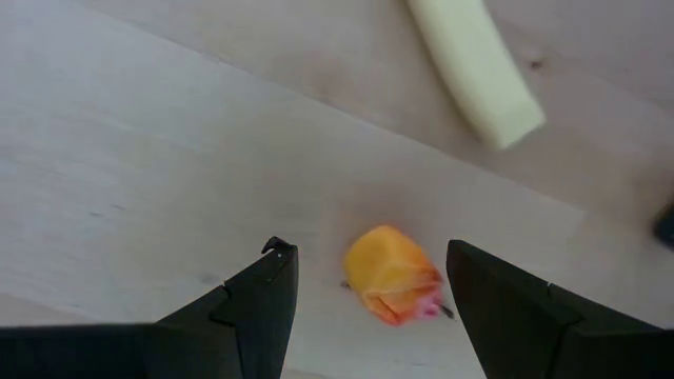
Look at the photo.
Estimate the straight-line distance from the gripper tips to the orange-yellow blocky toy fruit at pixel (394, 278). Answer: 0.5 inches.
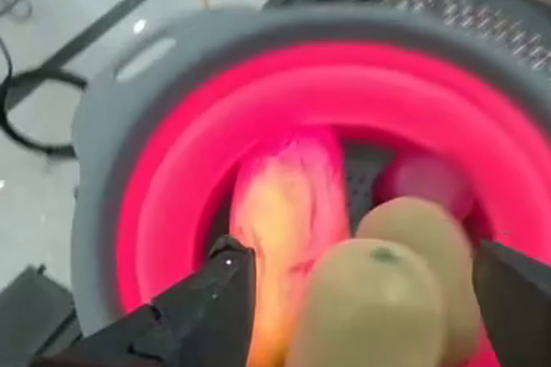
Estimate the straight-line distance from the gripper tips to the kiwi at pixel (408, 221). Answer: 2.9 inches.
